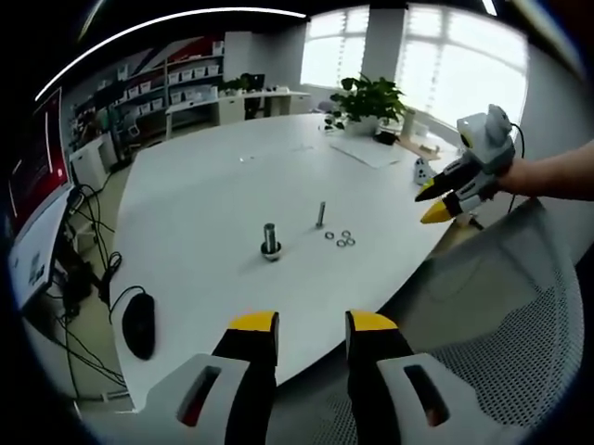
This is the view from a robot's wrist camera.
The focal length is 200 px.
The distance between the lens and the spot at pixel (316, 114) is 130.4 cm.
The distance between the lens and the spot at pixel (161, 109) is 299.6 cm.
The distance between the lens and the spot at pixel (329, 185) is 52.2 cm.
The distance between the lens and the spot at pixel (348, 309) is 27.4 cm.
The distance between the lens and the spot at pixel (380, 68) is 195.7 cm.
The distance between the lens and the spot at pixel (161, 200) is 41.9 cm.
